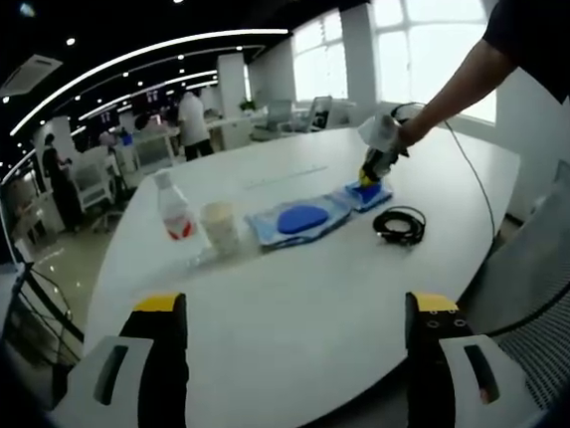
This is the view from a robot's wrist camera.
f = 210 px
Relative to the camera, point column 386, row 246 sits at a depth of 0.339 meters.
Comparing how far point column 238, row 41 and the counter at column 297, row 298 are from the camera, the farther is point column 238, row 41.
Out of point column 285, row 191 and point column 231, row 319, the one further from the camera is point column 285, row 191.
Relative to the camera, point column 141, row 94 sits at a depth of 2.169 meters.
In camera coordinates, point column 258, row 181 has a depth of 0.658 meters.
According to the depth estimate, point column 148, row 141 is 1.817 meters from the camera.
